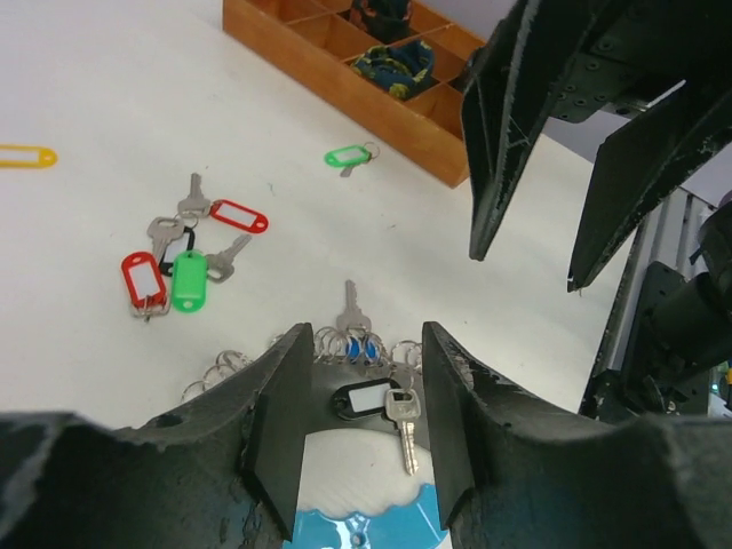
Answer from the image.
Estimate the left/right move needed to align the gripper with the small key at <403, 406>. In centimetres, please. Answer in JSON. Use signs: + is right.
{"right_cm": 2}
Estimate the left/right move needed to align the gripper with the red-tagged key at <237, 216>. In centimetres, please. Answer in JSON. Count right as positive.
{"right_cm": -11}
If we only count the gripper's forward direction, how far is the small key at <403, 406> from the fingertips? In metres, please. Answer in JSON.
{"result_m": 0.04}
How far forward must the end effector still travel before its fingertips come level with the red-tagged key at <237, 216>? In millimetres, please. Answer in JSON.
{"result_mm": 185}
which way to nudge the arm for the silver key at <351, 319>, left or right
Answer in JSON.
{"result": "left"}
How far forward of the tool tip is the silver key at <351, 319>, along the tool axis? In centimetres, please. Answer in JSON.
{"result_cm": 10}
